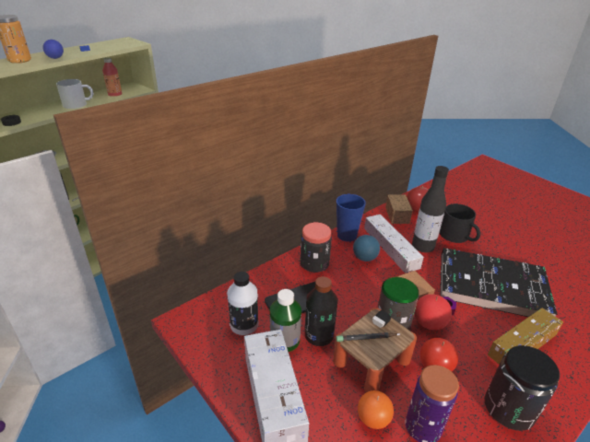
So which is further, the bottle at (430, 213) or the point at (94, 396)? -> That would be the point at (94, 396).
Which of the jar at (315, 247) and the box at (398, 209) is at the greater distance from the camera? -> The box is further away.
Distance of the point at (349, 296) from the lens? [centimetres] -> That's 100.4 cm.
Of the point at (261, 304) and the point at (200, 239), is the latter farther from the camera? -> yes
